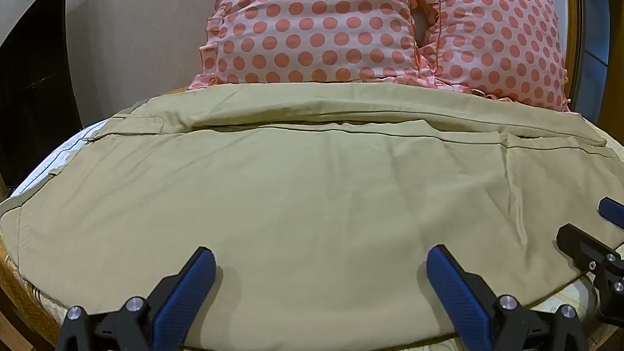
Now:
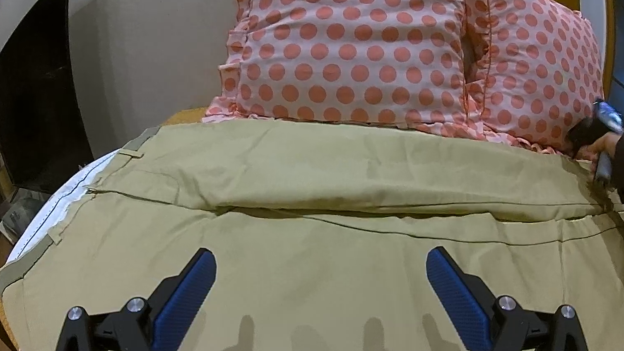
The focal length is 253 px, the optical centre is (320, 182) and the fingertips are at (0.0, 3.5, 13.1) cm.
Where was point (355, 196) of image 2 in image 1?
[298, 106]
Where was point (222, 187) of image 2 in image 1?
[198, 114]
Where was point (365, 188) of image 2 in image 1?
[307, 101]
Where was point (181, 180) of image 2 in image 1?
[165, 117]
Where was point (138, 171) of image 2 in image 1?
[131, 118]
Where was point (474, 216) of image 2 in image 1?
[408, 123]
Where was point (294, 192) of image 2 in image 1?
[252, 108]
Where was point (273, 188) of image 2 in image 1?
[236, 109]
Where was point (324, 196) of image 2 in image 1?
[274, 108]
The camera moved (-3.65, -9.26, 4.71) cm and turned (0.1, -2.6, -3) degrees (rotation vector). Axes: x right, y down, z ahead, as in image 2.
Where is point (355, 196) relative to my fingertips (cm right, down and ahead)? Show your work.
In image 1: (298, 106)
Lens distortion: small
Without the rotation = (298, 106) rotated by (-0.1, 2.6, 3) degrees = (314, 106)
Parallax in y = 106 - 196 = -90 px
Pixels from centre = 106 - 182 = -76 px
Depth = (focal length * move down - pixels from centre * move ahead) / parallax = (253 * (-9.26) - (-76) * 4.71) / (-90) = (-2342.78 - (-357.96)) / (-90) = -1984.82 / (-90) = 22.1 cm
Right of the camera = (x - centre x) * depth / focal length = (355 - 320) * 22.1 / 253 = 3.1 cm
Down from the camera = (y - centre y) * depth / focal length = (196 - 182) * 22.1 / 253 = 1.2 cm
From the fingertips = (right, down, depth) - fingertips = (3.1, 1.2, 22.1) - (0.0, 3.5, 13.1) = (3.1, -2.3, 9.0) cm
Between the fingers? no
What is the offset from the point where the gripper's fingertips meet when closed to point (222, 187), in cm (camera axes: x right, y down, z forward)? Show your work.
In image 1: (198, 114)
Lens distortion: too large to triangulate
Depth by eye: about 23.1 cm
Right of the camera: about -9.4 cm
Down from the camera: about 0.5 cm
From the fingertips = (right, down, depth) - fingertips = (-9.4, 0.5, 23.1) - (0.0, 3.5, 13.1) = (-9.4, -3.0, 10.0) cm
Between the fingers? no
